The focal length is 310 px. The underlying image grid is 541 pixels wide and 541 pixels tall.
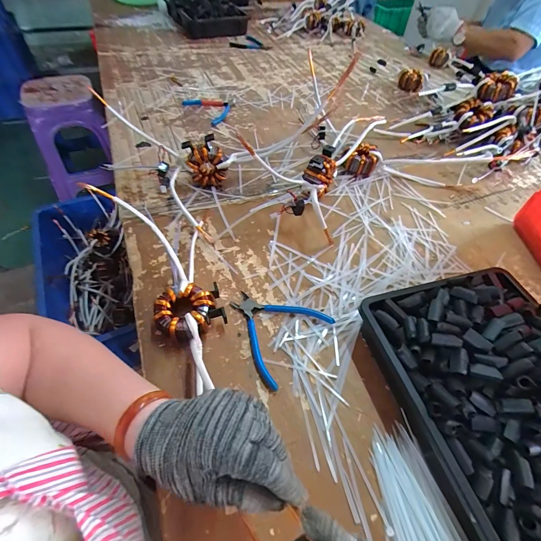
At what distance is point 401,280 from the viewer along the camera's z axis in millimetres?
514

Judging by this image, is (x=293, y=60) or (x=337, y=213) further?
(x=293, y=60)

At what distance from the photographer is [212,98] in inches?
35.13

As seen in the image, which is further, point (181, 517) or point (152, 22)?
point (152, 22)

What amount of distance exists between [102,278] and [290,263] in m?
0.830

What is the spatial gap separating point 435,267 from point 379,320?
0.210m

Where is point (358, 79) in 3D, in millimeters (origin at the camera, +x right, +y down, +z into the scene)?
(299, -647, 1047)

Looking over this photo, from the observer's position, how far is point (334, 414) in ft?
1.271

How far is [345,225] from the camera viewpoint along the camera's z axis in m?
0.596

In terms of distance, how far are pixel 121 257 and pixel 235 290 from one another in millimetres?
774

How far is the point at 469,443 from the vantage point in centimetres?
31.8

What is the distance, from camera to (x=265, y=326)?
1.509 ft

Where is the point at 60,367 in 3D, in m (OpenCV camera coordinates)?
(-0.212, 0.098, 0.313)

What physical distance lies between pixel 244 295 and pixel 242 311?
0.032m

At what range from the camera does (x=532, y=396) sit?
0.321m

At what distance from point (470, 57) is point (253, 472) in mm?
1527

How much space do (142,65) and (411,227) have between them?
1.015 meters

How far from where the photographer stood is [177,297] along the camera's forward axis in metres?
0.438

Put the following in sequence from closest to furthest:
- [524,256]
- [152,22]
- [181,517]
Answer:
[181,517] < [524,256] < [152,22]

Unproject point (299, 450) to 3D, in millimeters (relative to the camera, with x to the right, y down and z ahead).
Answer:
(34, 212, 364)

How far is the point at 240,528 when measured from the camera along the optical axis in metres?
0.317

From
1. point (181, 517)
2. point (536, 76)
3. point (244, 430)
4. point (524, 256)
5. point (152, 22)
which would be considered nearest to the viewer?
point (244, 430)

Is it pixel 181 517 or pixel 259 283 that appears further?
pixel 259 283
